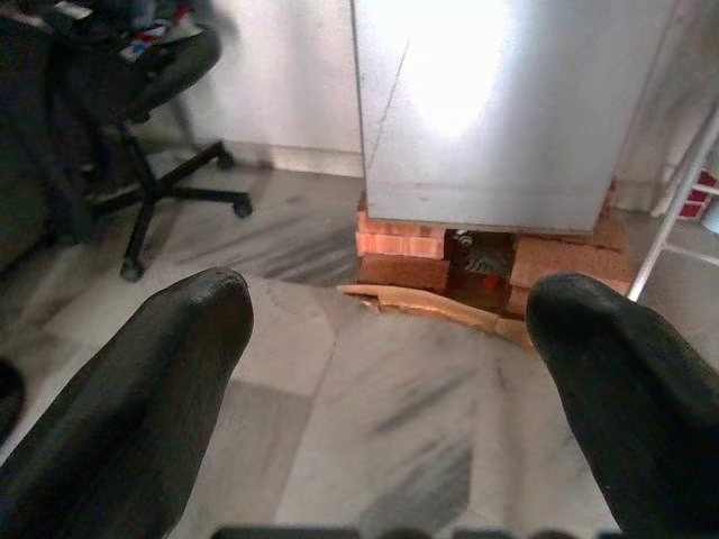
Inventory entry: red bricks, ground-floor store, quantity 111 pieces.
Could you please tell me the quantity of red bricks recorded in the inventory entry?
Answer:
The recorded quantity is 111 pieces.
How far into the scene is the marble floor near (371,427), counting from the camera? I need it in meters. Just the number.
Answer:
0.859
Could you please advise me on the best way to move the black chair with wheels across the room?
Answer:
Roll it gently on its casters.
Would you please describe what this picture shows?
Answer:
Two dark gripper fingers reach over a grey and white floor towards a large silvery-grey panel above reddish bricks, with a black wheeled chair to the left and a pale metal frame to the right.
